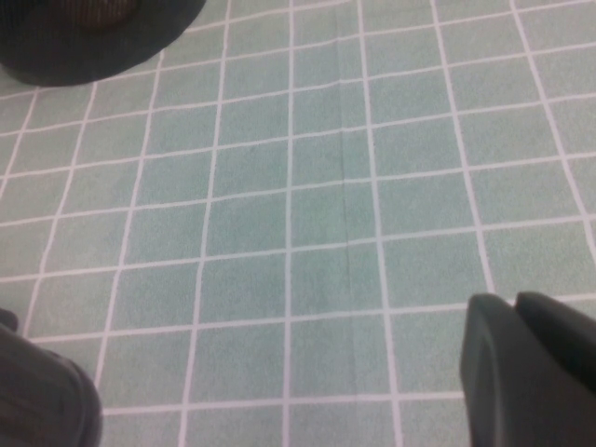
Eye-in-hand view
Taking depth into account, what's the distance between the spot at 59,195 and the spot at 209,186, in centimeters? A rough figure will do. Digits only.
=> 10
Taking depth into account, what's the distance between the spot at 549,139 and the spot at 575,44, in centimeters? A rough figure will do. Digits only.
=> 8
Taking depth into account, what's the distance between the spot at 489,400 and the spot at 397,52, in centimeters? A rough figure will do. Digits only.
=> 31
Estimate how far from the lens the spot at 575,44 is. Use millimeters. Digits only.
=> 341
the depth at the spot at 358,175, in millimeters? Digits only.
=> 324
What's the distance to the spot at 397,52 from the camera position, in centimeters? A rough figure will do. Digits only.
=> 37
